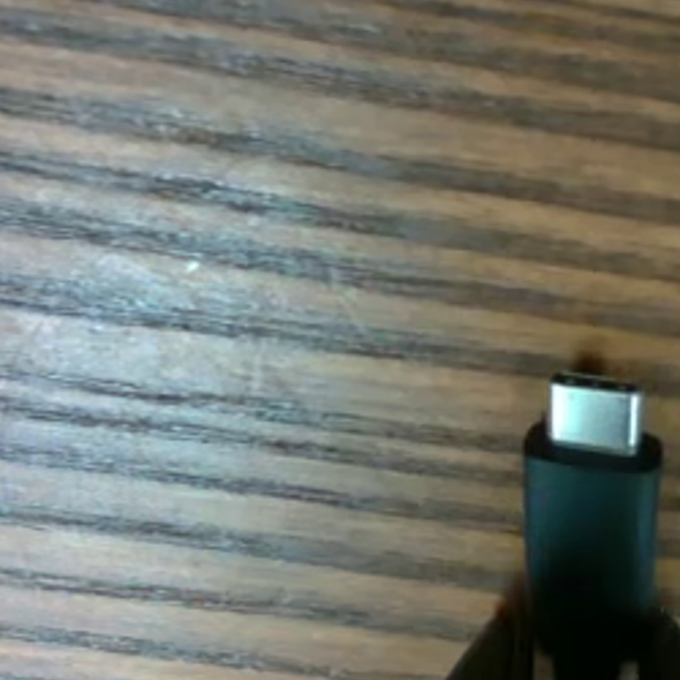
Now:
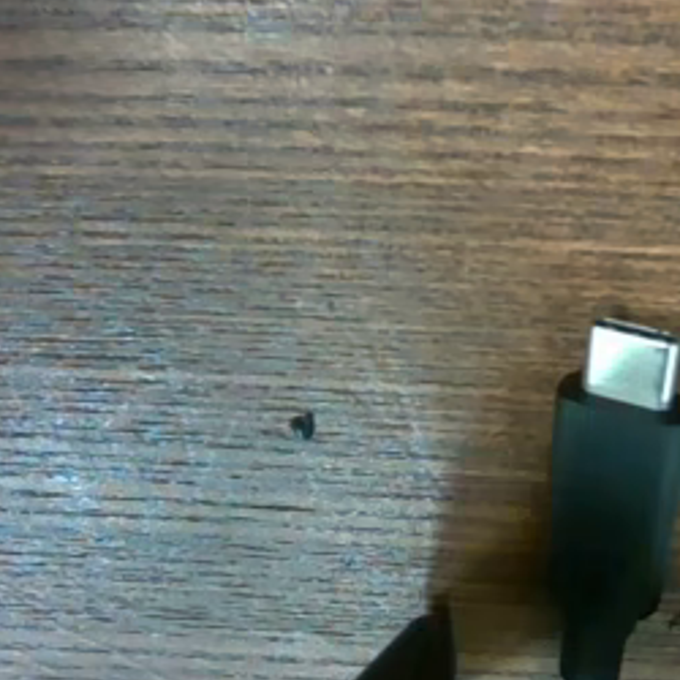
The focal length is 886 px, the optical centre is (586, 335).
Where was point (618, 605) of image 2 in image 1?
moved
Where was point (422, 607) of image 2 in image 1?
on the gripper
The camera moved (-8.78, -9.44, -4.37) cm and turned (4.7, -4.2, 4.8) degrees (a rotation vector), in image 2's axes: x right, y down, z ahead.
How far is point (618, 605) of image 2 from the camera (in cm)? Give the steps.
In image 1: it moved, so can't triangulate
Depth ≈ 8.8 cm
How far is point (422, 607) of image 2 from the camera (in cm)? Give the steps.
In image 1: it moves with the camera, so can't triangulate
Depth ≈ 9.5 cm
